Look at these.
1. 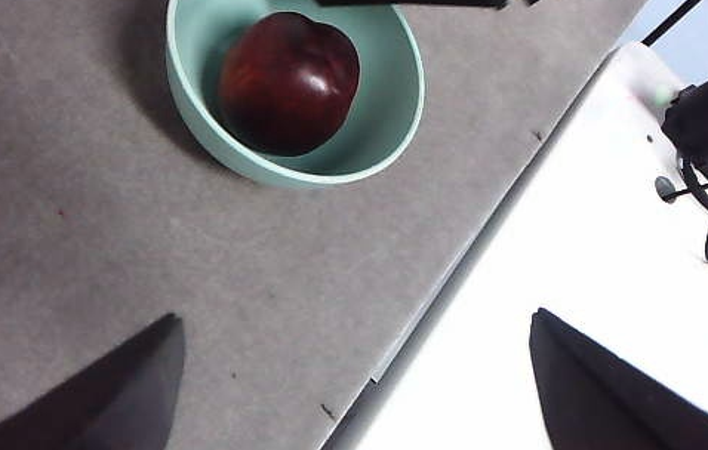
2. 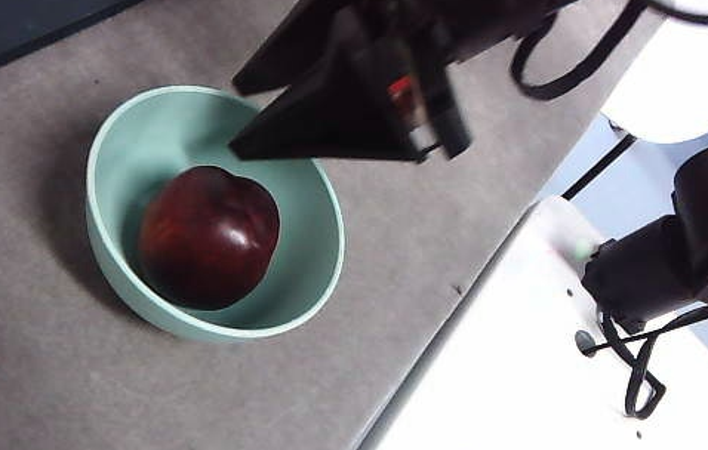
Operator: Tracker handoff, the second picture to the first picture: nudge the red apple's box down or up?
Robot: up
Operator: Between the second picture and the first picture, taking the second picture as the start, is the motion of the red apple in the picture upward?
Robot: yes
